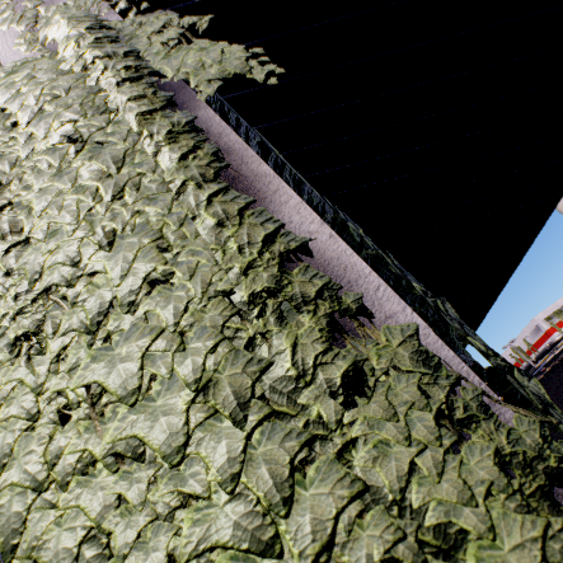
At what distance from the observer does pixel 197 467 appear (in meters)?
0.90

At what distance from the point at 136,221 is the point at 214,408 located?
2.23 ft

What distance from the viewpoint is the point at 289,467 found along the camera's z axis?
2.78ft

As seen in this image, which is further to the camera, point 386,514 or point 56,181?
point 56,181

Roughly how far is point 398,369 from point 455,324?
25 cm

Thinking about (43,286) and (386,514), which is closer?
(386,514)

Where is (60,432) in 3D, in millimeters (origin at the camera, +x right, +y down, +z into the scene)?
(-639, 439, 1128)

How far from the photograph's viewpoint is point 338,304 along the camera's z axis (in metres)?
1.11

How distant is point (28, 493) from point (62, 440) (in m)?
0.15

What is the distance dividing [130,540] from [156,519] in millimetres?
80

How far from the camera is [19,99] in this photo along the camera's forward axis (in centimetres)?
177

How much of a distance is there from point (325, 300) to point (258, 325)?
20cm

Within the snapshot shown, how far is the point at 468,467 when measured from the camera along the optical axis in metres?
0.82

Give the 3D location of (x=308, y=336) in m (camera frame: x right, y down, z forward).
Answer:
(0.07, 0.14, 1.02)

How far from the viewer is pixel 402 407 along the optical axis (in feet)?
3.01

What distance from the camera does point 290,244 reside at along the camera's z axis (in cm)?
124

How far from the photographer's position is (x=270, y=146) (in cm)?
174

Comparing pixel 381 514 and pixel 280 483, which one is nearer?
pixel 381 514

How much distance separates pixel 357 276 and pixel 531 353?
79.2 meters

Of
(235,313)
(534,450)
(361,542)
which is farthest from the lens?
(235,313)

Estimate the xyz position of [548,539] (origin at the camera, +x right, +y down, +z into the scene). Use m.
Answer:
(0.48, 0.47, 0.73)

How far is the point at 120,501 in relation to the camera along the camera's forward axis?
3.17ft

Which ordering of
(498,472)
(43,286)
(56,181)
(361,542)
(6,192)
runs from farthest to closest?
1. (6,192)
2. (56,181)
3. (43,286)
4. (498,472)
5. (361,542)
